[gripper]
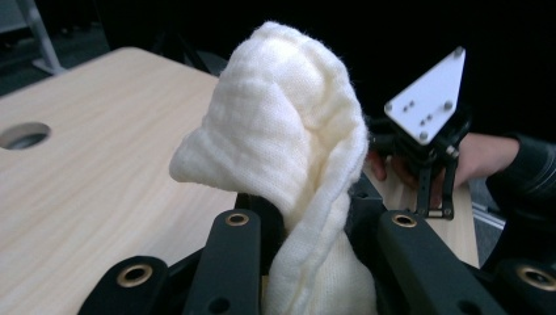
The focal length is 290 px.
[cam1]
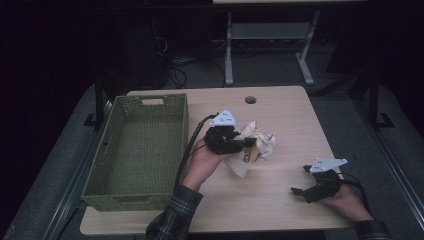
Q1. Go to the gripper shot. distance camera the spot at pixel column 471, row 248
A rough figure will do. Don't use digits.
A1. Twelve inches

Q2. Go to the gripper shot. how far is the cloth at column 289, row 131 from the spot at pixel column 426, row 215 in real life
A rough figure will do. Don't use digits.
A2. Ten inches

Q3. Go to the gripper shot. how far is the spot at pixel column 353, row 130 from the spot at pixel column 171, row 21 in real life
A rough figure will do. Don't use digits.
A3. Fifty-five inches

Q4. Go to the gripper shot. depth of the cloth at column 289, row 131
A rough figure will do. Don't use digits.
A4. Three inches

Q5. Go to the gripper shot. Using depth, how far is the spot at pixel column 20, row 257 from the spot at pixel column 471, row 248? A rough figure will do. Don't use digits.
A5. Seventeen inches

